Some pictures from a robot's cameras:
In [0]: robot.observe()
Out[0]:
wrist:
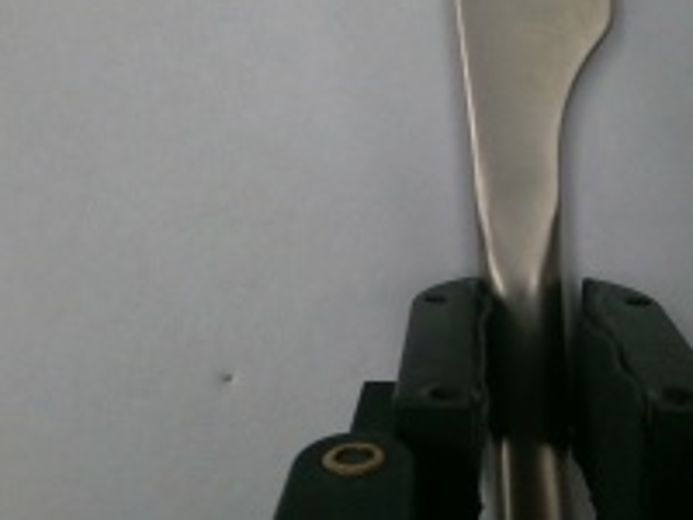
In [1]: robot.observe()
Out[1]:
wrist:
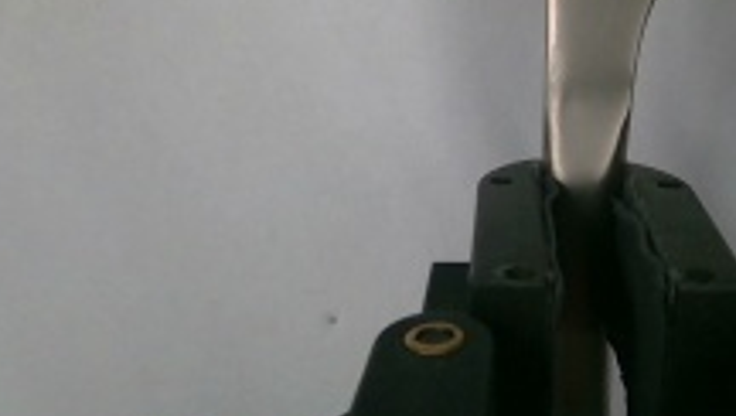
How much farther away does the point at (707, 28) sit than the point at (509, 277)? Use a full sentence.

Relative to the camera, the point at (707, 28) is deeper than the point at (509, 277) by 4.6 centimeters.

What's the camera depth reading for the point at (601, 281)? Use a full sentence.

The point at (601, 281) is at a depth of 9.1 centimeters.

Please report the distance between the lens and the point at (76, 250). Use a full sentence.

The distance between the lens and the point at (76, 250) is 14.6 centimeters.

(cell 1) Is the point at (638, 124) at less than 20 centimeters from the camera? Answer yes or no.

yes

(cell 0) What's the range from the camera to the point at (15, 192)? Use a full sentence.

The distance between the camera and the point at (15, 192) comes out to 11.0 centimeters.

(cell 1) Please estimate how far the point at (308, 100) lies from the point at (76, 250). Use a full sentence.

The distance from the point at (308, 100) to the point at (76, 250) is 5.0 centimeters.

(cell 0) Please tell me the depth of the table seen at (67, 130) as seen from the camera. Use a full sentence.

In camera coordinates, the table seen at (67, 130) has a depth of 10.8 centimeters.

